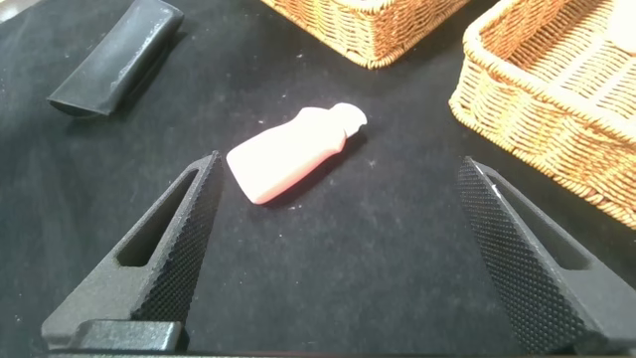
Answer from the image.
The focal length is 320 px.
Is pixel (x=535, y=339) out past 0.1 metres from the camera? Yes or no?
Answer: No.
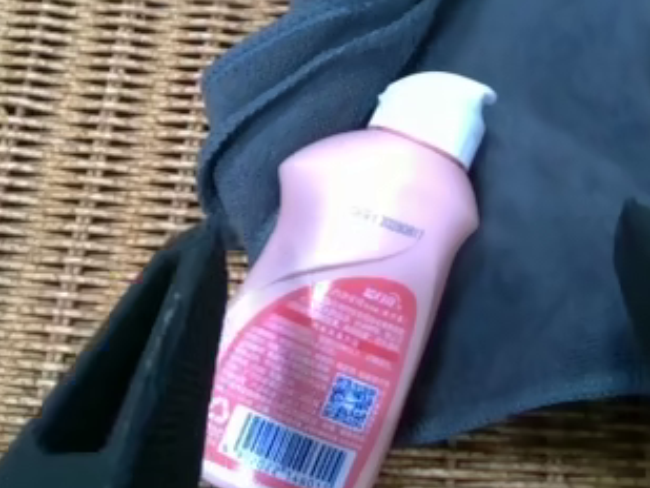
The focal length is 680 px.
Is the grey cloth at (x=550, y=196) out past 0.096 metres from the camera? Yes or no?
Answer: Yes.
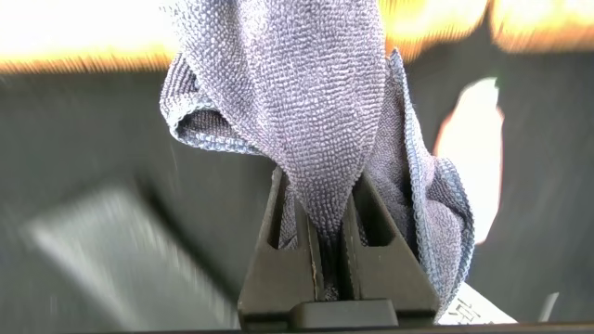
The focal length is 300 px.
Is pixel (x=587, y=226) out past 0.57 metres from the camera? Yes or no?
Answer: No.
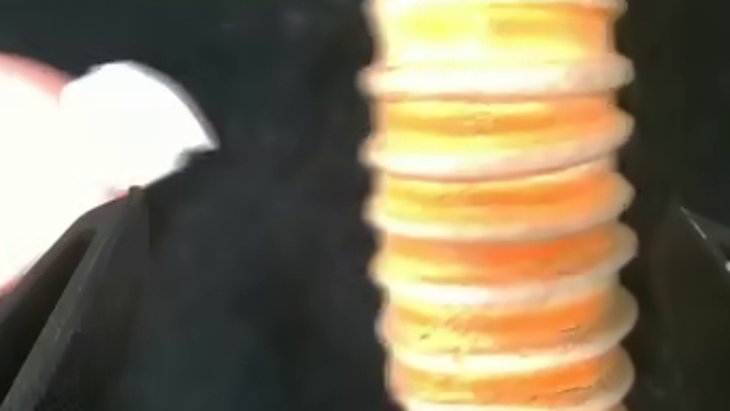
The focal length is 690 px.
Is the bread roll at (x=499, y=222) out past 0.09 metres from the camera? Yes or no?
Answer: Yes.
